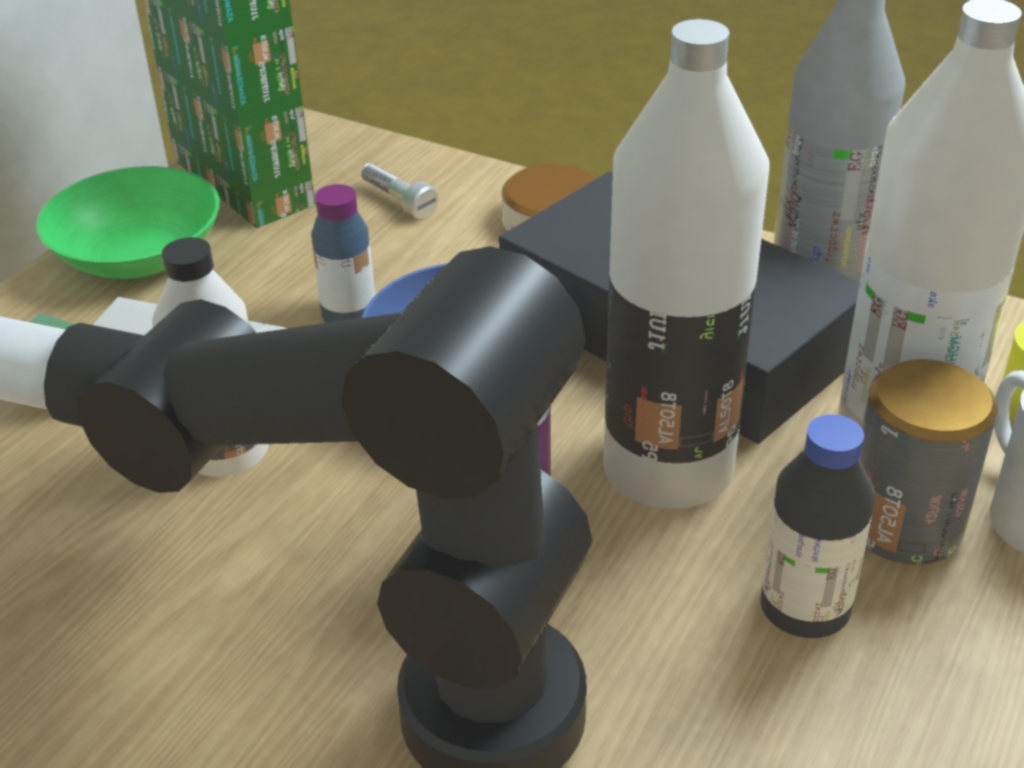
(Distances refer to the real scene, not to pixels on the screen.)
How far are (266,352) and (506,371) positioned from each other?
16.6 centimetres

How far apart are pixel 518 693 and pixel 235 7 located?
0.60 meters

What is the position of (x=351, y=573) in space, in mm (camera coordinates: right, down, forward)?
(-100, 118, 856)

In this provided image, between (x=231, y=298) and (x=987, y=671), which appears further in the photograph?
(x=231, y=298)

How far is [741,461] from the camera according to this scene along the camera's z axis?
929 mm

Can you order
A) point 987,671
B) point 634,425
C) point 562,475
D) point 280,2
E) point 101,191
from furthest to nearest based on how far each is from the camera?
point 101,191 → point 280,2 → point 562,475 → point 634,425 → point 987,671

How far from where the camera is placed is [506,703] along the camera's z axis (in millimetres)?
715

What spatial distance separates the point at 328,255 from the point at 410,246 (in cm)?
13.8

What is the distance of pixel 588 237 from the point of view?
1.03 meters

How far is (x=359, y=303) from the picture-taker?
1.04m

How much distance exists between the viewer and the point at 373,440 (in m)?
0.61

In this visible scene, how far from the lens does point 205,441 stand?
0.76 m

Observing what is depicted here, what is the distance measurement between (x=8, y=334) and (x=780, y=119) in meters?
2.45

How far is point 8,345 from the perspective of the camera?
2.628 ft

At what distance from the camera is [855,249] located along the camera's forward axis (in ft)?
3.30

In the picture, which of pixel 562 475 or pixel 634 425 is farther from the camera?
pixel 562 475

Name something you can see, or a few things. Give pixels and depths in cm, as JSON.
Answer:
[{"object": "bolt", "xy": [411, 197], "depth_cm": 115.2}]

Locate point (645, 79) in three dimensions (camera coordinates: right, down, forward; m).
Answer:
(0.309, -0.704, 3.182)
